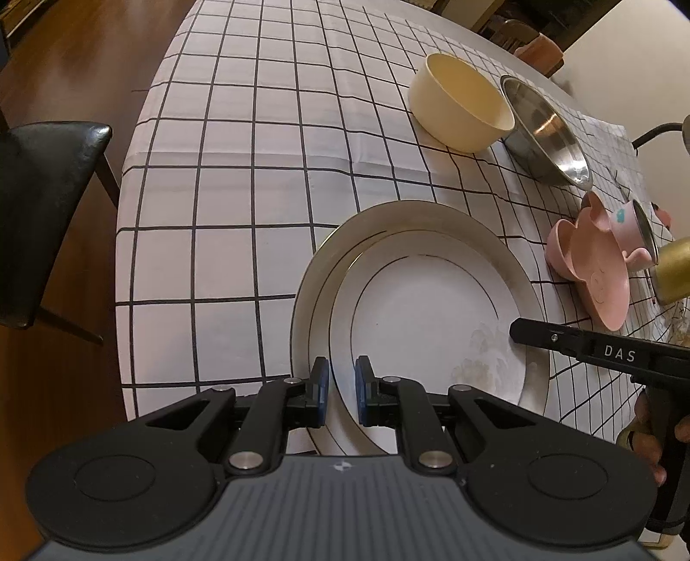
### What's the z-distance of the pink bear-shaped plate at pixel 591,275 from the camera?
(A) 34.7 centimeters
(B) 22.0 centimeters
A

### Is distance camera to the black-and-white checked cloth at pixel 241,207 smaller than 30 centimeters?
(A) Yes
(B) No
A

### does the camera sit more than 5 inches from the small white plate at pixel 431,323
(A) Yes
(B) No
A

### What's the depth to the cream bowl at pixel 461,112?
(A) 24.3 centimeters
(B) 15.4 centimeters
A

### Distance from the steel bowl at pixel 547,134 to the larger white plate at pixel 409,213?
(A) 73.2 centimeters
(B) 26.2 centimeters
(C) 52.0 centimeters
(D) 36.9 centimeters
D

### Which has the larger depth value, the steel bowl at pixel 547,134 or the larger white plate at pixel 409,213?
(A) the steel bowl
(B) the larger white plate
A

